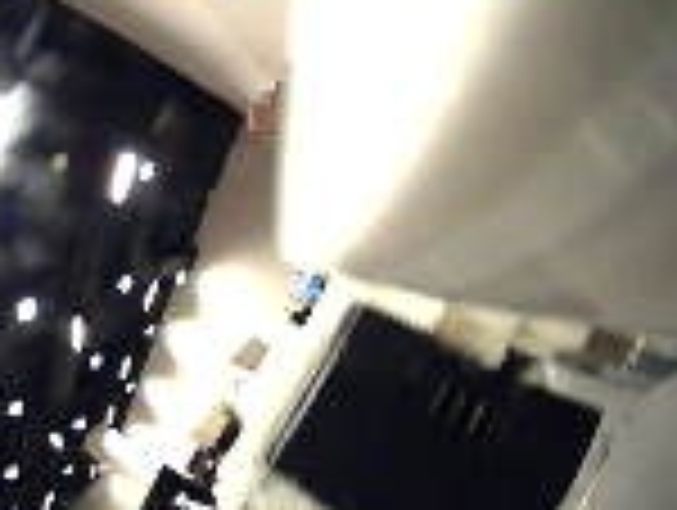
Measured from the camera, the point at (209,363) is 19.4 feet away.
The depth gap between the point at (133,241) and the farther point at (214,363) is 4.7 feet.
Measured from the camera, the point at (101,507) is 16.9 feet away.
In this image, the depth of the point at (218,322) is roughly 19.6 feet.
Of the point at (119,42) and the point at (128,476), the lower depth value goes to the point at (119,42).
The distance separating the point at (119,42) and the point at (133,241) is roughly 9.4 feet.
